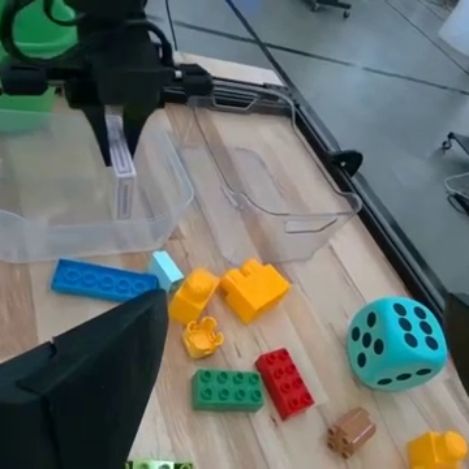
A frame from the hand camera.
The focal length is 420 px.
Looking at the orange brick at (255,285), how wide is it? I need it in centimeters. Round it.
~7cm
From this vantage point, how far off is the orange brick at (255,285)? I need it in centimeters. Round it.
~48cm
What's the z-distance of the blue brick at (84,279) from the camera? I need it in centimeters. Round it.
~41cm
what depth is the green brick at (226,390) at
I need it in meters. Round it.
~0.39m
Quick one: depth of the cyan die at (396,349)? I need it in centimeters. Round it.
~44cm
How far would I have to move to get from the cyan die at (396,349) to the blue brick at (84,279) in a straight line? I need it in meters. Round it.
~0.33m
